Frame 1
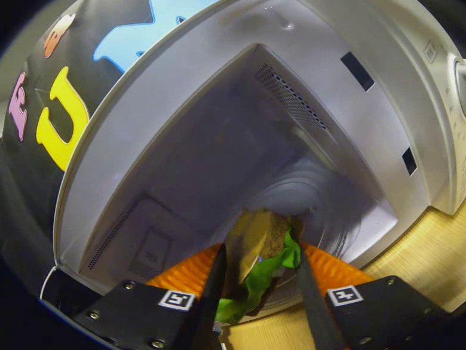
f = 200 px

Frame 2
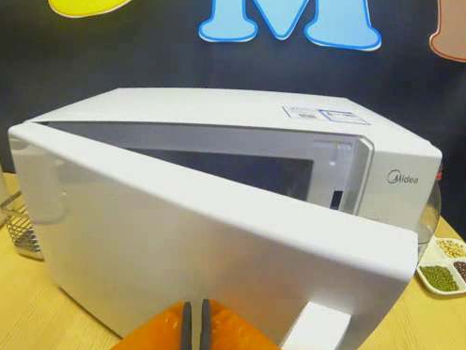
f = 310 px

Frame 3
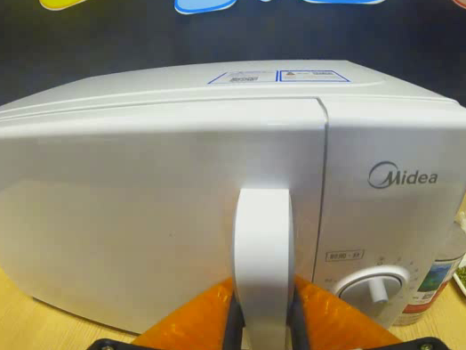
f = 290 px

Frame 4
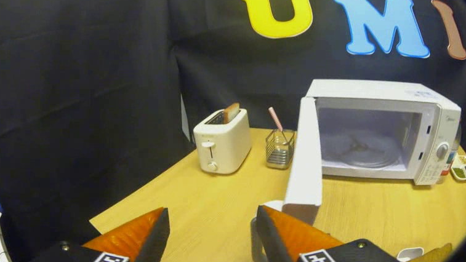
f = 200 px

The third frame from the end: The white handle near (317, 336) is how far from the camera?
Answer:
Approximately 103 mm
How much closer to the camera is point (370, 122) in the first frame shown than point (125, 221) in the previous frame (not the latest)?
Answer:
56 mm
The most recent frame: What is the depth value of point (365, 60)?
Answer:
Approximately 580 mm
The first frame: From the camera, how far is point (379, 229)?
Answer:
Approximately 114 mm
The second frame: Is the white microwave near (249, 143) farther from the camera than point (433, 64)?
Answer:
No
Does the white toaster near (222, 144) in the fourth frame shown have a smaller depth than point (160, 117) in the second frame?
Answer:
No
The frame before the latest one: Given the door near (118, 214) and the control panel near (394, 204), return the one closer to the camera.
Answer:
The control panel
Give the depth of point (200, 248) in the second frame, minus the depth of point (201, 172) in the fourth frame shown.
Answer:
-473 mm
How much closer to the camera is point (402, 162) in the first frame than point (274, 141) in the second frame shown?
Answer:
161 mm
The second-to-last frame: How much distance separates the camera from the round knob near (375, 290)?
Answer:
Approximately 125 mm
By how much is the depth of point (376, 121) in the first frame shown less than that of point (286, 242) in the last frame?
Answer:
20 mm
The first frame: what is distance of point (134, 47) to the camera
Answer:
Approximately 325 mm
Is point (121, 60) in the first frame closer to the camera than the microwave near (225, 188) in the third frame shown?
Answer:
No
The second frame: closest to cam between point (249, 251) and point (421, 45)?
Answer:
Point (249, 251)
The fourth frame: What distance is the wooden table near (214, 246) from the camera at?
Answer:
Approximately 334 mm
